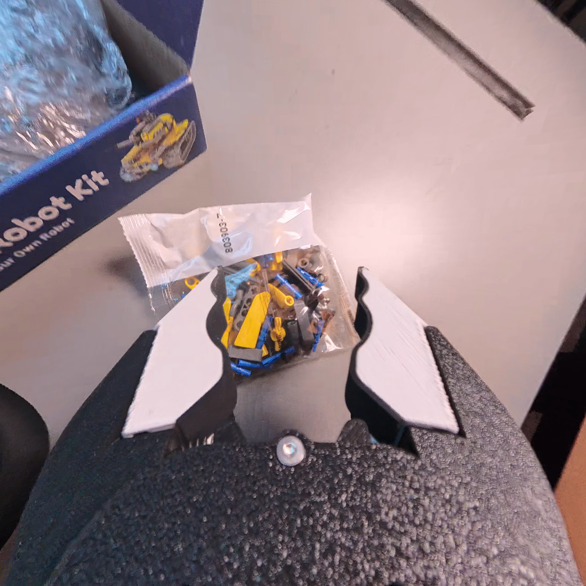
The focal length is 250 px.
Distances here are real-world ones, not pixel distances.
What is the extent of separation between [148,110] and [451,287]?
25.2cm

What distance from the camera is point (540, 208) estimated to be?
0.245 metres

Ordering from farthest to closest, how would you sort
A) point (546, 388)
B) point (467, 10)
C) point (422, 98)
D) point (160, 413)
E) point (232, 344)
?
point (467, 10) > point (422, 98) > point (546, 388) > point (232, 344) > point (160, 413)

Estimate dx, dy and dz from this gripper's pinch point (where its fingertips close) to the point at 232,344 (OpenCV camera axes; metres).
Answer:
(-0.041, 0.049, 0.011)

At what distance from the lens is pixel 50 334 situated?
0.161m

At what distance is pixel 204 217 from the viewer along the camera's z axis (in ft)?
0.529

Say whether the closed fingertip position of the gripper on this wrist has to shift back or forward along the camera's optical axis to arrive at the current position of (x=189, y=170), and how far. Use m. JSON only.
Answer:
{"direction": "forward", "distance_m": 0.044}

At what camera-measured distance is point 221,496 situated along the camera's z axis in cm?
4.5

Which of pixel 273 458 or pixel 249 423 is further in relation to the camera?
pixel 249 423

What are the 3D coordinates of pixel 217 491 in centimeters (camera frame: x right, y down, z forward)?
(-1.4, 3.7, 4.6)

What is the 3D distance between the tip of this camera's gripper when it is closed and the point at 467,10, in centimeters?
39.6

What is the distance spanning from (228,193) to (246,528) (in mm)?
203

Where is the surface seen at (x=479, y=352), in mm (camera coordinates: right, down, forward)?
(155, 49, 205)

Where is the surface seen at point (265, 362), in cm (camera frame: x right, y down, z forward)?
(-1.9, 4.7, 16.7)

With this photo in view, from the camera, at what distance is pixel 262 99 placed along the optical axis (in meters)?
0.220

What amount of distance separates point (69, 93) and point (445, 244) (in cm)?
28.3

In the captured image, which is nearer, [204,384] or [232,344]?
[204,384]

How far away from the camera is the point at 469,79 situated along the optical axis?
0.869ft

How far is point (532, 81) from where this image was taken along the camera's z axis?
0.915ft

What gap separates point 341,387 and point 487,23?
0.440 m

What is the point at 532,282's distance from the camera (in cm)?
22.7

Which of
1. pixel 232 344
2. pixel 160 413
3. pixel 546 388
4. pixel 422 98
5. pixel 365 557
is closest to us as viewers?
pixel 365 557

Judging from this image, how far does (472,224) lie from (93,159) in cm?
29.5

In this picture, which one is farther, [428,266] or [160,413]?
[428,266]

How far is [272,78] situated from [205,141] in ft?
0.320

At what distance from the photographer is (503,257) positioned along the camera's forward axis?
8.94 inches

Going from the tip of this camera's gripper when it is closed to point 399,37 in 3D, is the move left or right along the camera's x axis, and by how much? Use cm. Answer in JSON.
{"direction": "right", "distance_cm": 11.2}
